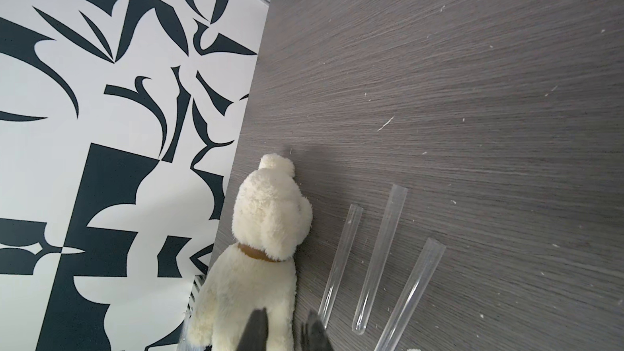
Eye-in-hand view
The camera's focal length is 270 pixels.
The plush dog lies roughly 24.7 centimetres from the fingertips.
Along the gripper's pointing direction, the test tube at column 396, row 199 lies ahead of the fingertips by 18.0 centimetres.
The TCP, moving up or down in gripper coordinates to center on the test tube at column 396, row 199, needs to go 6.4 centimetres down.
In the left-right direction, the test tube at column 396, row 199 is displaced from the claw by 10.7 centimetres to the right.
